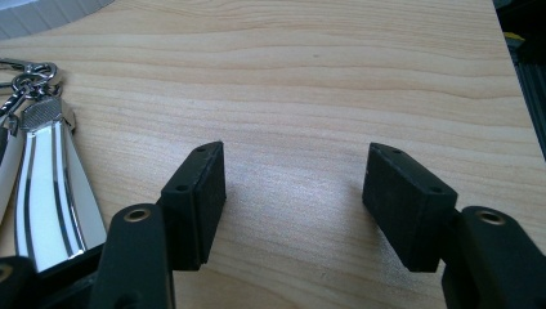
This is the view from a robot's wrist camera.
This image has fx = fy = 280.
### which one is more distant the spot at pixel (75, 263) or the spot at pixel (278, 76)
a: the spot at pixel (278, 76) b: the spot at pixel (75, 263)
a

### How far back from the spot at pixel (460, 289) is the spot at pixel (441, 135) along the optical axis?
a: 2.4 inches b: 5.4 inches
a

### Pick the farther one: the spot at pixel (299, 115) or the spot at pixel (121, 43).
a: the spot at pixel (299, 115) b: the spot at pixel (121, 43)
b

### Based on this photo, what's the distance between the spot at pixel (441, 135) and the spot at pixel (299, 115)?
a: 11.9 inches b: 2.5 inches c: 1.1 inches d: 5.4 inches
b

### I'd like to know the distance between the spot at pixel (462, 23) and the spot at pixel (121, 43).
a: 3.9 inches b: 7.6 inches c: 2.0 inches
b

### What depth would a depth sensor at the camera report for the spot at pixel (462, 23)?
a: 9.4 inches b: 6.3 inches
b

